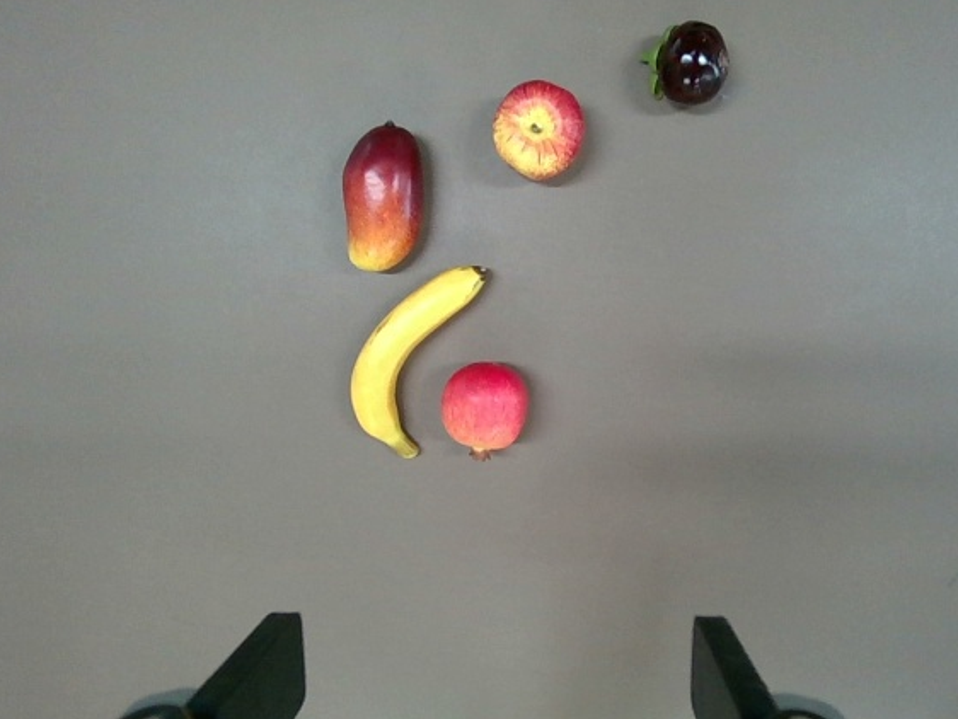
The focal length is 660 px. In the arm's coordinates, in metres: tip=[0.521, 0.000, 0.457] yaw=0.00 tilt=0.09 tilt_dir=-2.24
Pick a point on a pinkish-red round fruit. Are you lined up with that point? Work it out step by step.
Pinkish-red round fruit: at (486, 394)
Spot straight below the gripper: (555, 389)
Error right in the image ~ -0.056 m
Error up in the image ~ 0.005 m
Image right, in the arm's axes = (cos(yaw), sin(yaw)) = (cos(0.00), sin(0.00)) = (1.000, 0.000)
Image up, in the arm's axes = (-sin(yaw), cos(yaw)) = (0.000, 1.000)
Move = error right * image right + error up * image up = -0.056 * (1.000, 0.000) + 0.005 * (0.000, 1.000) = (-0.056, 0.005) m
Target = tip + move = (0.521, 0.000) + (-0.056, 0.005) = (0.465, 0.005) m
Distance to move = sqrt((-0.056)**2 + 0.005**2) = 0.056 m
Lined up (within 0.02 m)? 0.056 >= 0.02, so no
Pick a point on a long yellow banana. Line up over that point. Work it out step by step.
Long yellow banana: at (449, 292)
Spot straight below the gripper: (555, 389)
Error right in the image ~ -0.090 m
Error up in the image ~ 0.091 m
Image right, in the arm's axes = (cos(yaw), sin(yaw)) = (cos(0.00), sin(0.00)) = (1.000, 0.000)
Image up, in the arm's axes = (-sin(yaw), cos(yaw)) = (0.000, 1.000)
Move = error right * image right + error up * image up = -0.090 * (1.000, 0.000) + 0.091 * (0.000, 1.000) = (-0.090, 0.091) m
Target = tip + move = (0.521, 0.000) + (-0.090, 0.091) = (0.431, 0.091) m
Distance to move = sqrt((-0.090)**2 + 0.091**2) = 0.128 m
Lined up to begin with (within 0.02 m)? 0.128 >= 0.02, so no
